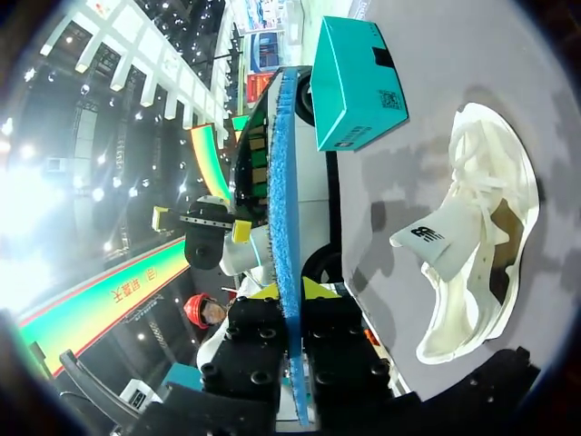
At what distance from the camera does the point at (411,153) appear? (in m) 0.324 m
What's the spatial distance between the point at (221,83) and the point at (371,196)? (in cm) 748.5 cm
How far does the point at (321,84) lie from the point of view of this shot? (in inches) 25.1 in
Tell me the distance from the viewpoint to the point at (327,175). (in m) 2.617 m
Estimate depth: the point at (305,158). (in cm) 258.0 cm
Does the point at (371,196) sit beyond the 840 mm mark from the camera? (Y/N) N
